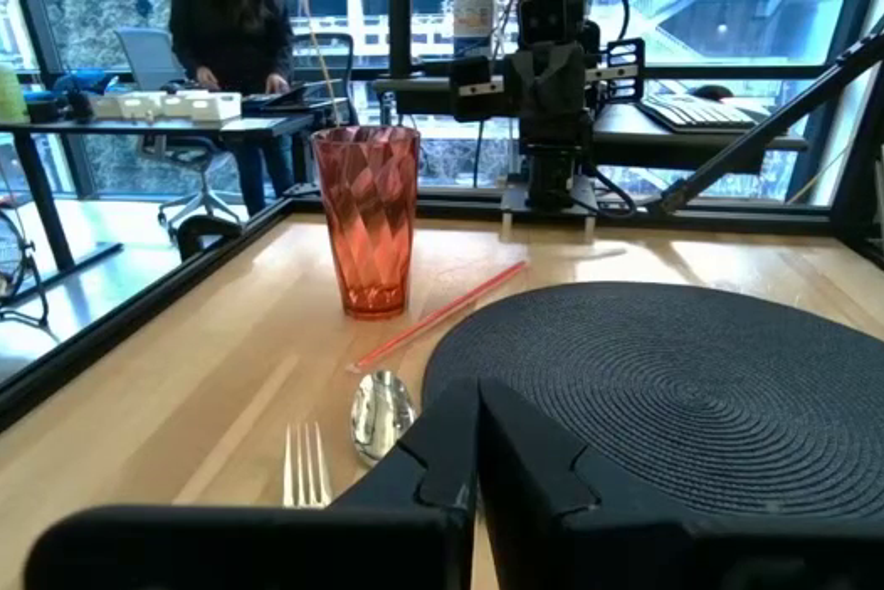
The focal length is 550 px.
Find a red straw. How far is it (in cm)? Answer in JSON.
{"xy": [516, 268], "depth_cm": 62.2}
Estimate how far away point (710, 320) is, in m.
0.50
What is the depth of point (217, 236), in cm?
68.0
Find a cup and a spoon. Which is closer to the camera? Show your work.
Cup: pixel (367, 153), depth ≈ 44.4 cm
Spoon: pixel (382, 414), depth ≈ 35.7 cm
Compare the depths: 35.7 < 44.4
Answer: spoon
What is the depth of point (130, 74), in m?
3.35
